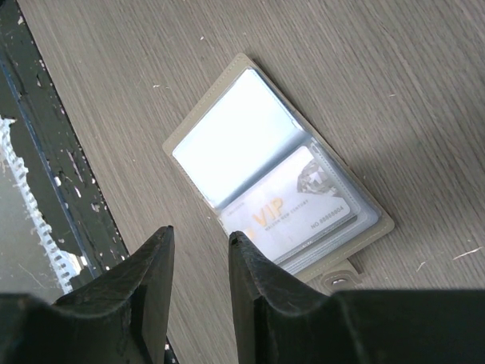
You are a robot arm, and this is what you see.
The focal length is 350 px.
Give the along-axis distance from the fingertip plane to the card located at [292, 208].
The card located at [292, 208] is 0.066 m ahead.
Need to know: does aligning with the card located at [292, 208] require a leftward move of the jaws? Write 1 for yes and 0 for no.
0
